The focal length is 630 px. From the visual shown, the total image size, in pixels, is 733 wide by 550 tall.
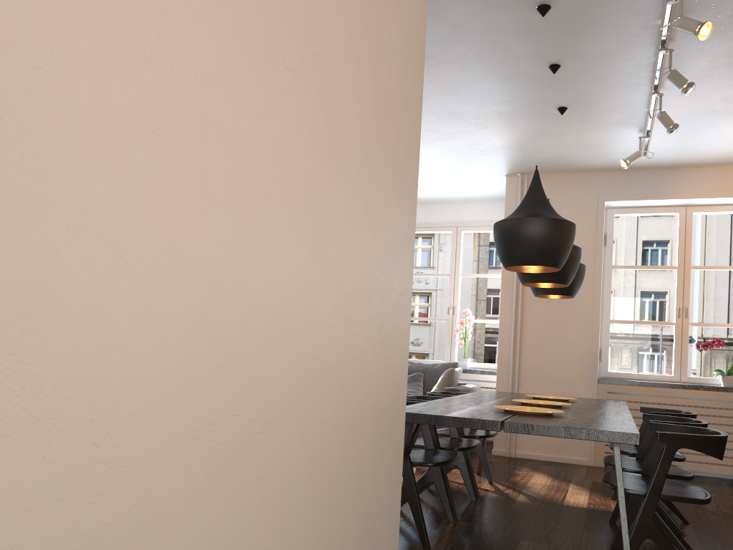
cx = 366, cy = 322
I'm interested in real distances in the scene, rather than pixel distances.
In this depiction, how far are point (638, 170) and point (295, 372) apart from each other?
5906 mm

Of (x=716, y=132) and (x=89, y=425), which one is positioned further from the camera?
(x=716, y=132)

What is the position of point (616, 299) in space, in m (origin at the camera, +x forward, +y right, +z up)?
(53.71, 21.23, 1.94)

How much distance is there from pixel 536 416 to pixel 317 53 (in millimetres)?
2489

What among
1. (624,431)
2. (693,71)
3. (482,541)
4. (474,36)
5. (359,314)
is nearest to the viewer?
(359,314)

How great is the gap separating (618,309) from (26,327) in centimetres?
5730

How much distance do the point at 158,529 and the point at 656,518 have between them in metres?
3.13

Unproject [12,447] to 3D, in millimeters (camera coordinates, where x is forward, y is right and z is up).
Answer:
(443, -248, -88)

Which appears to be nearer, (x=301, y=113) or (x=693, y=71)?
(x=301, y=113)

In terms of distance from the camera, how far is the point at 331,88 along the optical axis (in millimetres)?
910

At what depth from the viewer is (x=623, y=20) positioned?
3389 mm

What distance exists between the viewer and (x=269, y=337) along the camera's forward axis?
77 centimetres

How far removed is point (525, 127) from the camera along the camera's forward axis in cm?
502

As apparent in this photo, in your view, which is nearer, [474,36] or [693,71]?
[474,36]

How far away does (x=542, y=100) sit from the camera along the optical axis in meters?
4.49

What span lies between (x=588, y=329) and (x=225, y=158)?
19.0 feet

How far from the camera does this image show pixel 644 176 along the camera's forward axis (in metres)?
5.90

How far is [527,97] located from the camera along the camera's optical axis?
4445mm

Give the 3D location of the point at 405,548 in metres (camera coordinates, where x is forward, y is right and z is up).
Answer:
(3.07, 0.19, -1.10)

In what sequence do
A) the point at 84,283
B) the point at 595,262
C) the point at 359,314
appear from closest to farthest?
the point at 84,283 → the point at 359,314 → the point at 595,262

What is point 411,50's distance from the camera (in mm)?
1250

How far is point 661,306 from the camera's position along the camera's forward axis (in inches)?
2044

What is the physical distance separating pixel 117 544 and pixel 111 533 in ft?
0.05
